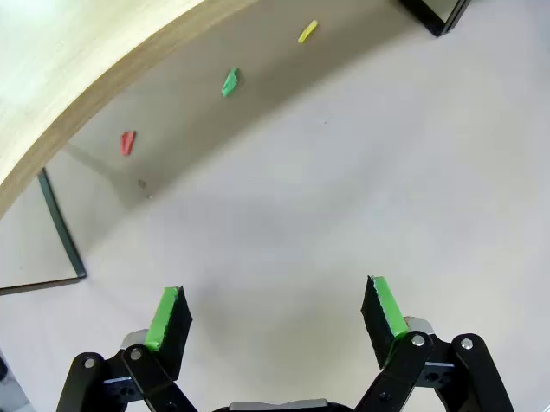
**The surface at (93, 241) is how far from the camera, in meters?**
0.254 meters

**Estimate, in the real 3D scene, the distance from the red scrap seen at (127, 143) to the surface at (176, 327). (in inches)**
7.7 inches

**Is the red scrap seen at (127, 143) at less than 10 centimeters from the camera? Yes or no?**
No

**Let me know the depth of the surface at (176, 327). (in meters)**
0.117 meters

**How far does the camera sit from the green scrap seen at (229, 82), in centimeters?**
24.8 centimeters

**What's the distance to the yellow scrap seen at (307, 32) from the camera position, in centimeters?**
24.4 centimeters

